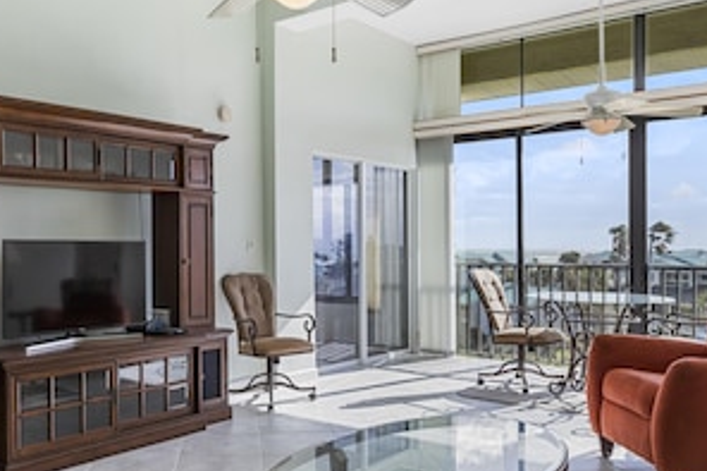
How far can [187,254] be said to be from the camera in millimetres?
4737

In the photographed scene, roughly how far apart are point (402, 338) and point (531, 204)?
1.82 metres

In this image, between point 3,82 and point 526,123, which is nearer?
point 3,82

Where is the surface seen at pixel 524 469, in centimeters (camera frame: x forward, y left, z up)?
(235, -54, -75)

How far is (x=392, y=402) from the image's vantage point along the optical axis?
5290 millimetres

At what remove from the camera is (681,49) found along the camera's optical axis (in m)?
6.20

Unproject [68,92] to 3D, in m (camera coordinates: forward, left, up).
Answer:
(4.55, 1.79, 0.89)

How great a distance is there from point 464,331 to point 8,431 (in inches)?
198

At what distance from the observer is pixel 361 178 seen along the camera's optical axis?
22.5 ft

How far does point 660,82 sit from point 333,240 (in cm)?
301

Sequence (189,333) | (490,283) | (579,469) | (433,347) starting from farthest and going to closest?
1. (433,347)
2. (490,283)
3. (189,333)
4. (579,469)

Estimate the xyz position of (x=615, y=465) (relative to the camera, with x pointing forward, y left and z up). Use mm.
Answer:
(3851, -1350, -1196)

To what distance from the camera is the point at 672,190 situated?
6295 mm

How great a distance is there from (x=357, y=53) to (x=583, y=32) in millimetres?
1988

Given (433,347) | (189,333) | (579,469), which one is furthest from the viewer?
(433,347)

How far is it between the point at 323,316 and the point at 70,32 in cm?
323

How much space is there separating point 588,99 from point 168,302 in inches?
130

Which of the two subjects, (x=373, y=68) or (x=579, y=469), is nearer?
(x=579, y=469)

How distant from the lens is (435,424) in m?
2.98

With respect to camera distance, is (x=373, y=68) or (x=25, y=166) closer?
(x=25, y=166)

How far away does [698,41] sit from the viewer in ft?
20.1

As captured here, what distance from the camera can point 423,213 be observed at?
7.53 meters

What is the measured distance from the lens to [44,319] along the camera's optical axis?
4.01 m
